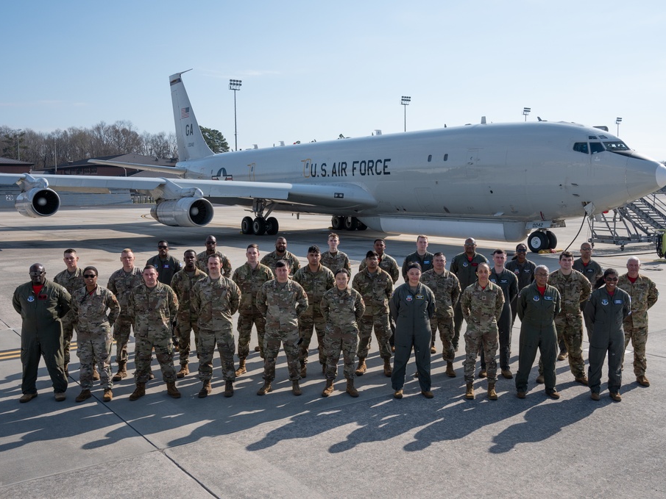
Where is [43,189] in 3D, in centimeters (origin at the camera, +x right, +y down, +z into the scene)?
(-980, -202, 2060)

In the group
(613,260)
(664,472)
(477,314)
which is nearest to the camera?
(664,472)

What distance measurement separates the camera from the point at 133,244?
2289 cm

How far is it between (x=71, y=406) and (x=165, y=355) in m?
1.11

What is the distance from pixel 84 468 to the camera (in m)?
5.11

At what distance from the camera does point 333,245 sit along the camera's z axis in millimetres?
8914

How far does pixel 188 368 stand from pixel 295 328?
1816mm

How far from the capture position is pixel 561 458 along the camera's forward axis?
530cm

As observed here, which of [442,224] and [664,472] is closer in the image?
[664,472]

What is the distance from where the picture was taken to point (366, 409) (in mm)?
6534

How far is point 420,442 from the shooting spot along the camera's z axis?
5672 mm

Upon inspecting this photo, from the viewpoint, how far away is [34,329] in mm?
6780

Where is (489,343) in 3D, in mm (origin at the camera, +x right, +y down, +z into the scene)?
(1818, 1098, 7078)

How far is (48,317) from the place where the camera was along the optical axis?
22.3 feet

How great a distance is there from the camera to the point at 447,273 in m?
8.10

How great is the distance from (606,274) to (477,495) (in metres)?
3.59

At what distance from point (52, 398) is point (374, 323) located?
155 inches

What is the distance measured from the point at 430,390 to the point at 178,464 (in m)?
3.11

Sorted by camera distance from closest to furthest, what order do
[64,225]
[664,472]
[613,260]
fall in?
[664,472], [613,260], [64,225]

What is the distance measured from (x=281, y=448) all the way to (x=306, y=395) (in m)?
1.52

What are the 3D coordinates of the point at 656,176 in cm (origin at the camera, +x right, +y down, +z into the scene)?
(900, -203, 1687)

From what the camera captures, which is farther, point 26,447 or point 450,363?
point 450,363

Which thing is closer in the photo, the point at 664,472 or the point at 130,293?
the point at 664,472
